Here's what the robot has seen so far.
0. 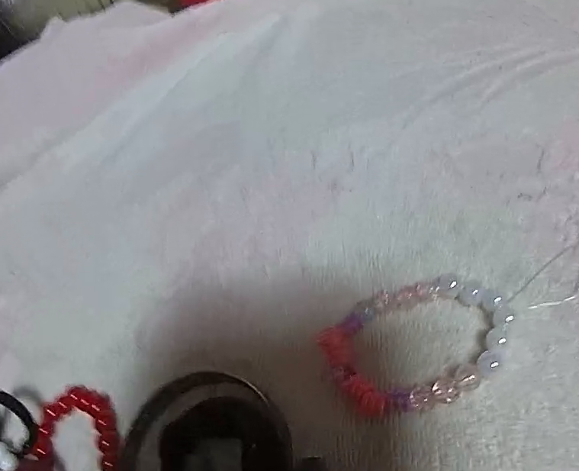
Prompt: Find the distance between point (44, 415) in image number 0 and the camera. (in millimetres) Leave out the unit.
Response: 172

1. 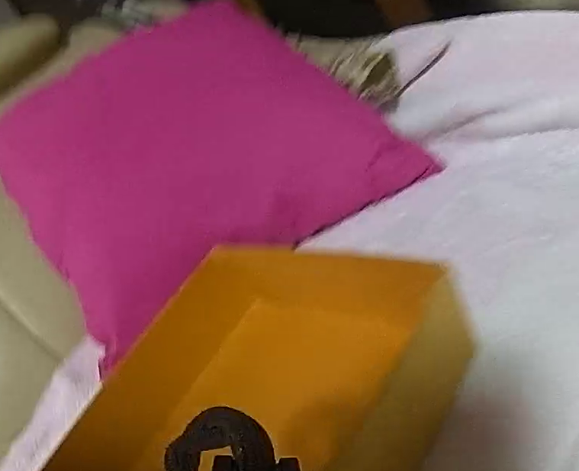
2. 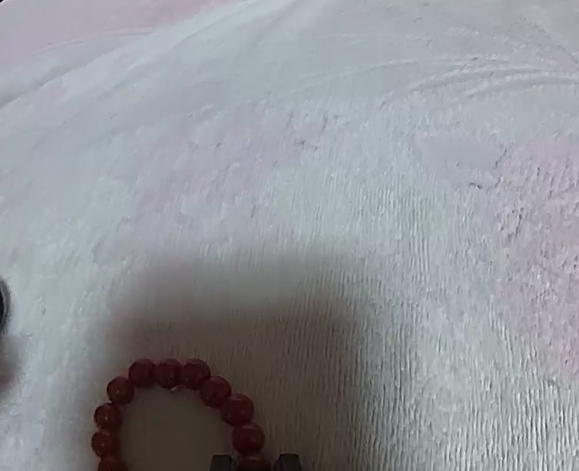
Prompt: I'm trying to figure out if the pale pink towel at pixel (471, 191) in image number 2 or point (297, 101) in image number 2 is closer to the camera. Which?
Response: pale pink towel at pixel (471, 191) in image number 2

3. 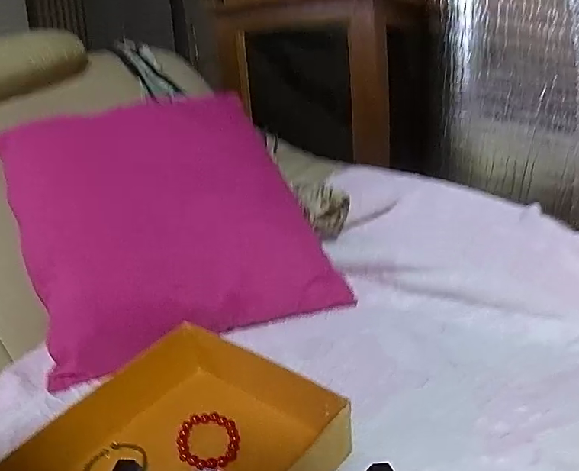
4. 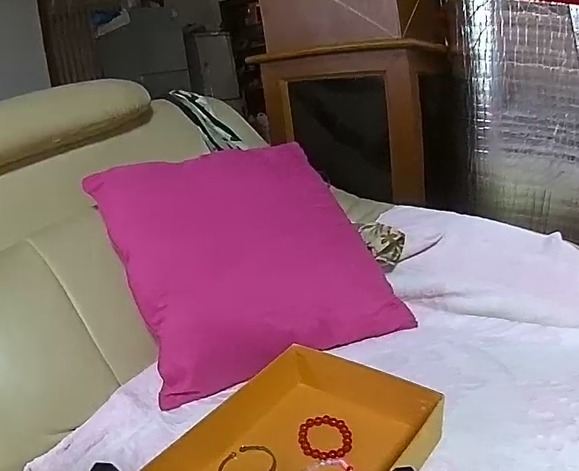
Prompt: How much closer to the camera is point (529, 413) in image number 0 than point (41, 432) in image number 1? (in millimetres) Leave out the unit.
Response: 277

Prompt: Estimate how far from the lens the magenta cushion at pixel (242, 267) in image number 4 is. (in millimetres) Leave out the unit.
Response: 615

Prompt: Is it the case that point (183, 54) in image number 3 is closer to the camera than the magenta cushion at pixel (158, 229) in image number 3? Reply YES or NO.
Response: NO

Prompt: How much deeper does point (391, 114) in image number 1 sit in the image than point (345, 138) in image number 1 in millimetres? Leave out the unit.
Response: 115

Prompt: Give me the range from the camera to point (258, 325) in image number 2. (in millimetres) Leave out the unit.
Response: 148

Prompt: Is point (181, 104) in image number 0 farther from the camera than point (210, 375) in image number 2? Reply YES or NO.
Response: YES

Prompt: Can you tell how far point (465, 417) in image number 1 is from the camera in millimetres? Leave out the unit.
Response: 206

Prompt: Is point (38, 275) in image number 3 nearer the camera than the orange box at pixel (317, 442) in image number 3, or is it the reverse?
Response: orange box at pixel (317, 442) in image number 3

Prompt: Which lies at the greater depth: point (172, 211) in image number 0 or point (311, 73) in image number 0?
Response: point (311, 73) in image number 0

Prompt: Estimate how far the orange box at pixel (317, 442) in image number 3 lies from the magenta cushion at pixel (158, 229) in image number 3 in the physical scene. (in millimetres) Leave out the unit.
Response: 316

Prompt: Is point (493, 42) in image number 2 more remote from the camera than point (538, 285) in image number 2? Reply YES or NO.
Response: YES

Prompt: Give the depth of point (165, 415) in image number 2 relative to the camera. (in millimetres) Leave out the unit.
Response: 133

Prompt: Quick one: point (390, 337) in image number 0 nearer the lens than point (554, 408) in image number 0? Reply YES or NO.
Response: NO

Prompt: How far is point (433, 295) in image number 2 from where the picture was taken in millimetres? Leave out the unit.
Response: 143

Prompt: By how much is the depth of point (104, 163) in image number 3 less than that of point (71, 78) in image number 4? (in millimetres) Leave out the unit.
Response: 3502

